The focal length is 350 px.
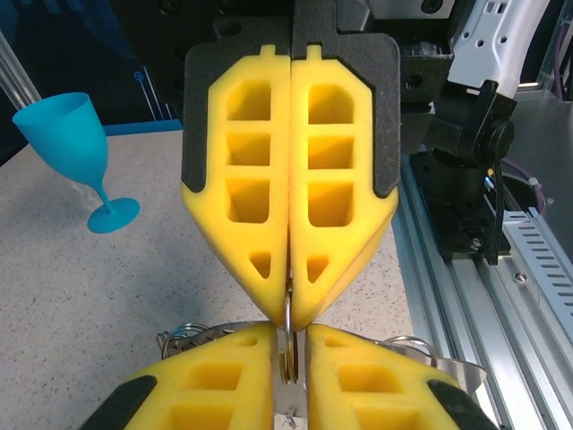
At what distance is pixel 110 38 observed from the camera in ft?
2.099

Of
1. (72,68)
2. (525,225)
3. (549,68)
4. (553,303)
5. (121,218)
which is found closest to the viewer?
(553,303)

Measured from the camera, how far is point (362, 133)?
0.080 meters

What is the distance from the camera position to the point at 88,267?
1.411 ft

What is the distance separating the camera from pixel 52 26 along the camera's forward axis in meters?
0.634

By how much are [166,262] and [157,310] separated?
68mm

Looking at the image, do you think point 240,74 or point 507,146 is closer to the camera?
point 240,74

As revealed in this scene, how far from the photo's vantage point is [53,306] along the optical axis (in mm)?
390

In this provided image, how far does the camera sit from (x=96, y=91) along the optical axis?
2.342 ft

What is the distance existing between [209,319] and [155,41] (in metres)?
0.299

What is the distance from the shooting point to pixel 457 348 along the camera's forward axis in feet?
0.983

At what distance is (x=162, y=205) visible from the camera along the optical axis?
1.659 feet

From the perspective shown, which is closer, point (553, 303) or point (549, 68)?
point (553, 303)

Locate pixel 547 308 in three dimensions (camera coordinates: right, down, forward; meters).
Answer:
(0.239, 0.086, 0.315)

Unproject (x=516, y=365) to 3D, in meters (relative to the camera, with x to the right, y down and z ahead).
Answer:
(0.187, 0.123, 0.281)

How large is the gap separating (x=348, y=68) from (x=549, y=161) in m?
0.527

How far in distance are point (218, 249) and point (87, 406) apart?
12.49 inches

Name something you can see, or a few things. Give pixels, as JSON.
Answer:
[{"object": "keyring", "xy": [289, 349]}, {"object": "blue glass", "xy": [76, 148]}]
